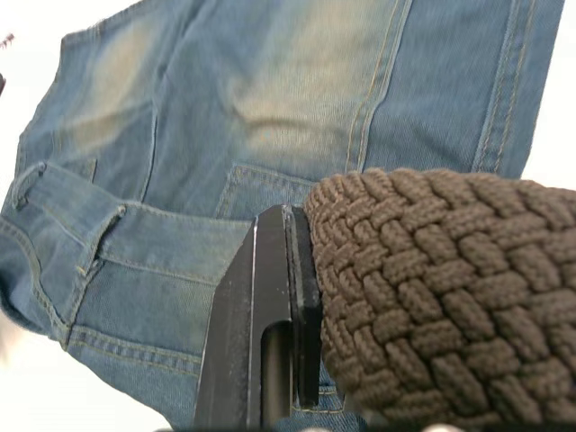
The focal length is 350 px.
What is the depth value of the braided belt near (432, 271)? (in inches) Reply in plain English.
The z-distance from the camera to the braided belt near (432, 271) is 2.3 inches.
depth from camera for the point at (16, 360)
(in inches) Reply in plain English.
Along the camera's viewing axis, the point at (16, 360) is 12.6 inches out.
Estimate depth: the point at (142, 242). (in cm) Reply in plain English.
The estimated depth of the point at (142, 242) from the camera is 27.4 centimeters.
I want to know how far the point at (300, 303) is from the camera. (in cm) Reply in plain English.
The estimated depth of the point at (300, 303) from the camera is 6.2 centimeters.
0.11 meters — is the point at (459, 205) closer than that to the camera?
yes
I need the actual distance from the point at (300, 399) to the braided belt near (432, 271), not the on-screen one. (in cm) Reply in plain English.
The 3D distance between the point at (300, 399) and the braided belt near (432, 271) comes to 3.5 centimeters.
